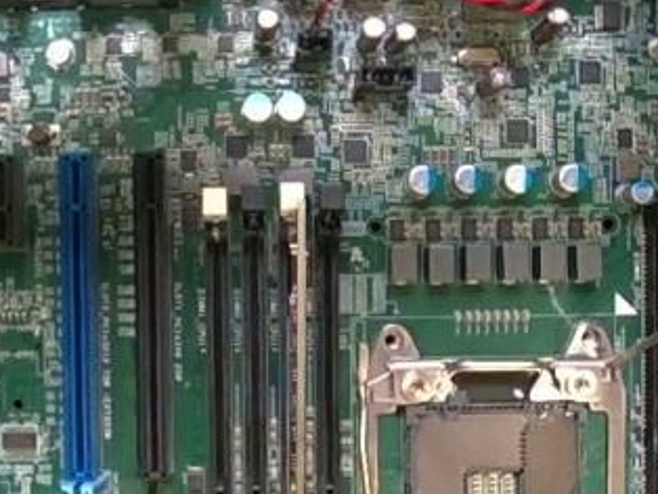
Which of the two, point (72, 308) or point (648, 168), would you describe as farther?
point (648, 168)

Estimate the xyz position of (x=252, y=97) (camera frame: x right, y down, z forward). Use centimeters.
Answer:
(-2.2, -4.1, 23.1)

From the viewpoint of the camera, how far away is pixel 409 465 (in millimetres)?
237

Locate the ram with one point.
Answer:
(300, 386)

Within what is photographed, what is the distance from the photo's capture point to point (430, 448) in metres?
0.237

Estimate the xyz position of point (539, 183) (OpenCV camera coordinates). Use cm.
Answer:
(6.0, -1.8, 24.6)

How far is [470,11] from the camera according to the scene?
0.808 feet

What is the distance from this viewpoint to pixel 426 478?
237 mm

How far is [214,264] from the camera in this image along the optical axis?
0.232 m

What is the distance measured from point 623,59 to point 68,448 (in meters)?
0.193

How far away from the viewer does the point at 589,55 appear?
0.250 m

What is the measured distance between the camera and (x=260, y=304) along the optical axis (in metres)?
0.232

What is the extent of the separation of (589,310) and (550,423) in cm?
3.5

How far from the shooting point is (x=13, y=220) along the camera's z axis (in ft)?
0.723

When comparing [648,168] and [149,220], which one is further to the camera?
[648,168]

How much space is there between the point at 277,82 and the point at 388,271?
63mm

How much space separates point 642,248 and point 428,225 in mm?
63
